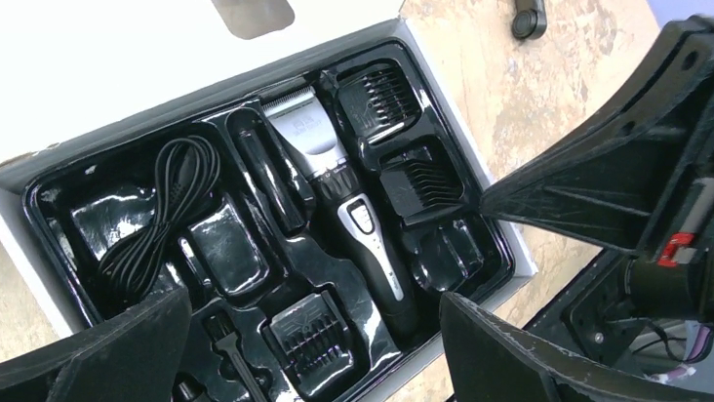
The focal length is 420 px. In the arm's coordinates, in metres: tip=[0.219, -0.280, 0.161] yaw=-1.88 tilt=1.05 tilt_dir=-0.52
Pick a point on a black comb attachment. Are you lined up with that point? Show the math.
Black comb attachment: at (378, 101)
Where the gripper would land if lowered straight down: (259, 301)
Error right in the picture ≈ 0.077 m
Error up in the picture ≈ 0.134 m
Picture right, in the arm's axes = (cos(yaw), sin(yaw)) = (cos(-1.88), sin(-1.88)) = (-0.304, -0.953)
Picture up, in the arm's axes = (-sin(yaw), cos(yaw)) = (0.953, -0.304)
Move = error right × picture right + error up × picture up = 0.077 × (-0.304, -0.953) + 0.134 × (0.953, -0.304) = (0.104, -0.114) m
Goal = tip + move = (0.219, -0.280) + (0.104, -0.114) = (0.323, -0.394) m
Distance to move = √(0.104² + (-0.114)²) = 0.154 m
Lined up (within 0.02 m)? 0.154 ≥ 0.02, so no
